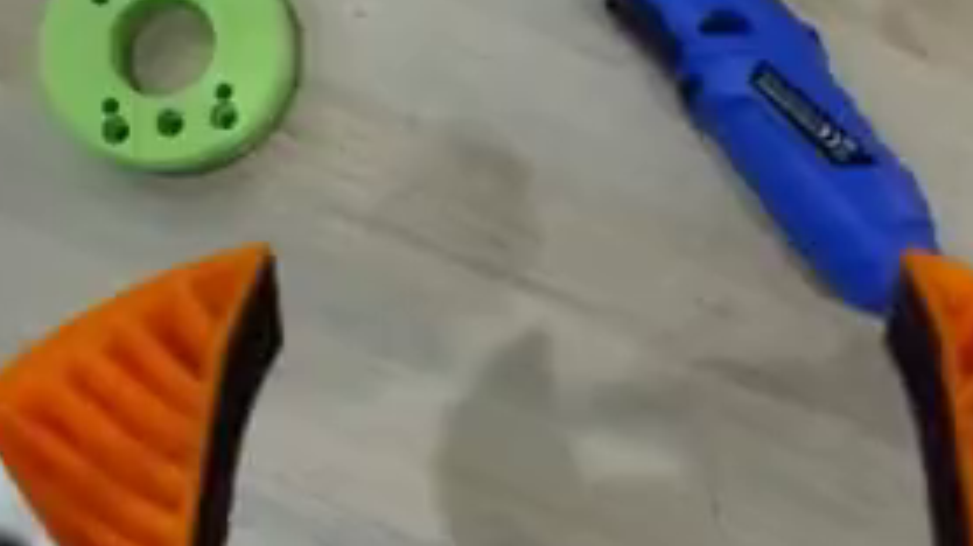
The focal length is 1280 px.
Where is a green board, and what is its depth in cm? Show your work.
Pixel: (173, 134)
Opposite edges: (43, 52), (299, 52)
Size in the image = 299 - 43 = 256 px
Real size ≈ 9.2 cm
Distance = focal length * real size / size in the image = 1280 * 9.2 / 256 = 46.0 cm
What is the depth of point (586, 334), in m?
0.473
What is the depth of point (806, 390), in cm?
47.2
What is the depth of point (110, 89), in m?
0.460
